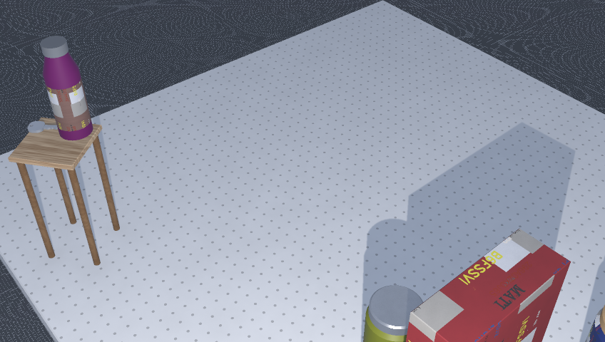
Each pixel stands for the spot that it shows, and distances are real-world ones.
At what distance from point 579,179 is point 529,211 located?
125 millimetres

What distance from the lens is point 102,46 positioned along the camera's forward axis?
321.4 cm

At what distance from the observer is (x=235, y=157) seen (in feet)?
3.879

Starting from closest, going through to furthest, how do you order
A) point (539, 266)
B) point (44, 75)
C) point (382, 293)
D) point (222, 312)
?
point (539, 266)
point (382, 293)
point (44, 75)
point (222, 312)

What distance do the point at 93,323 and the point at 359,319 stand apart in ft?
1.143

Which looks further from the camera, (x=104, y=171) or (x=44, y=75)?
(x=104, y=171)

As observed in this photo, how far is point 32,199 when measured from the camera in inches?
36.84

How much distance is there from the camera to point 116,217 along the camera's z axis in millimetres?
1038

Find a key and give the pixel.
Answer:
(40, 127)

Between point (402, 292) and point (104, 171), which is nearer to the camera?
point (402, 292)

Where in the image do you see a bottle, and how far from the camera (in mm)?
[65,90], 863 mm

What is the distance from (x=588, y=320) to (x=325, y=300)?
0.346 m

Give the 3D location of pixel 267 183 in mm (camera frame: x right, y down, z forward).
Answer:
(-57, 20, 1133)

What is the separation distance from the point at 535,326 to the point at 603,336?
0.084 meters

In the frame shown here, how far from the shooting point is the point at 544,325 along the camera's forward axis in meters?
0.771

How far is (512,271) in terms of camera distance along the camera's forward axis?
0.705 m

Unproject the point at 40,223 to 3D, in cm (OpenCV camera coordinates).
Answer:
(-35.8, 7.2, 96.5)

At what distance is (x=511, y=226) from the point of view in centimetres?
105.9

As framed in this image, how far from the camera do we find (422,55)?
4.700ft
